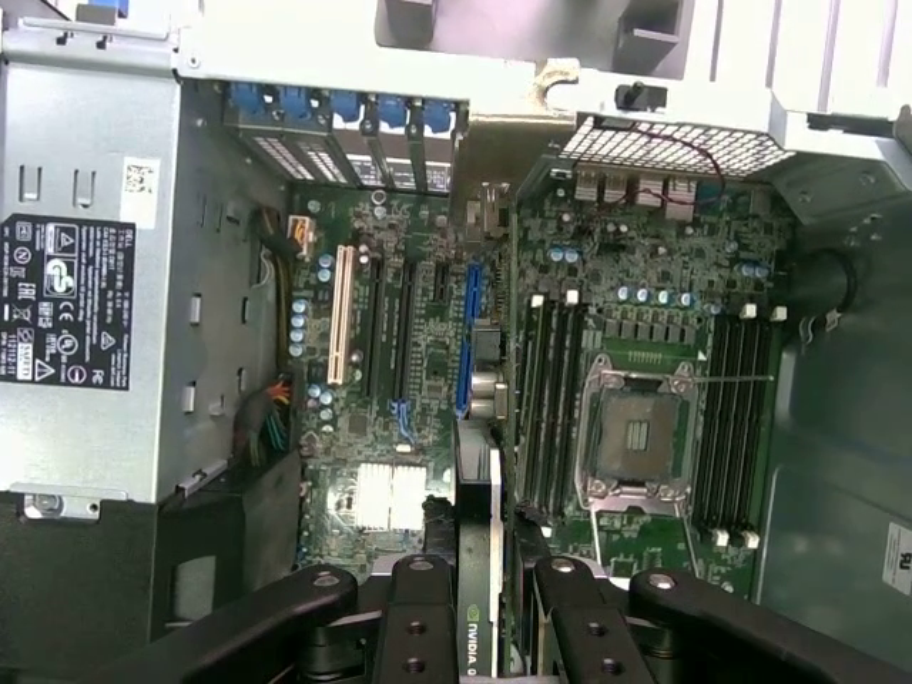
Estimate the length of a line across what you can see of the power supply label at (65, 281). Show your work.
Real span ≈ 6.3 cm
Endpoints: (62, 384), (68, 218)
Span in the image = √((68 − 62)² + (384 − 218)²) = 166 px
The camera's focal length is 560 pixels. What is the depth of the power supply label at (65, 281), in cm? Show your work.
Depth = focal length × real span / span in the image = 560 × 6.3 / 166 = 21.3 cm
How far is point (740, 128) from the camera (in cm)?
21.1
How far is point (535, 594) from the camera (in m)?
0.104
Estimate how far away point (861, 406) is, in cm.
29.8
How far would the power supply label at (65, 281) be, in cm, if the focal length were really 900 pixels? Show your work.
Depth = focal length × real span / span in the image = 900 × 6.3 / 166 = 34.2 cm
